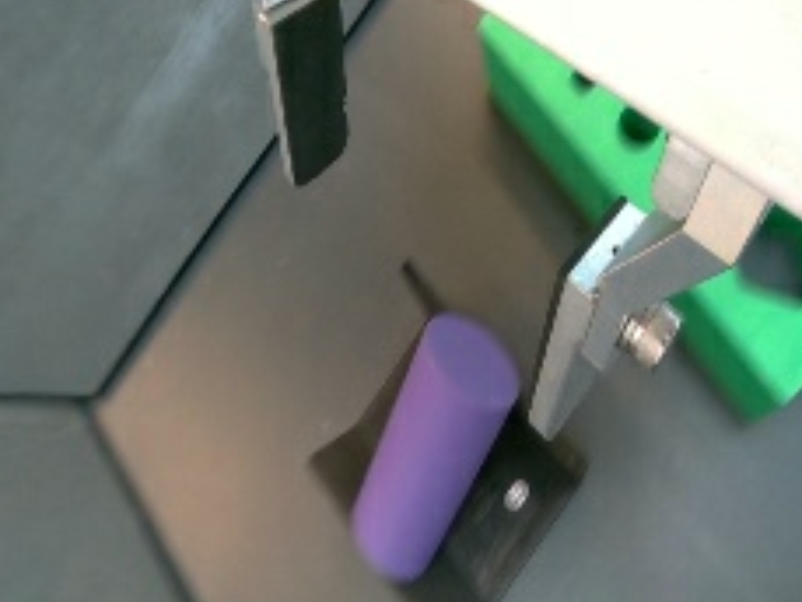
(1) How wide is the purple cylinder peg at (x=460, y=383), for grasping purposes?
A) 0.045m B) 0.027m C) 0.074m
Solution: A)
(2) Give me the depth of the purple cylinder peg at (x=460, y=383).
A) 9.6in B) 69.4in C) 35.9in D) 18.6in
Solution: A)
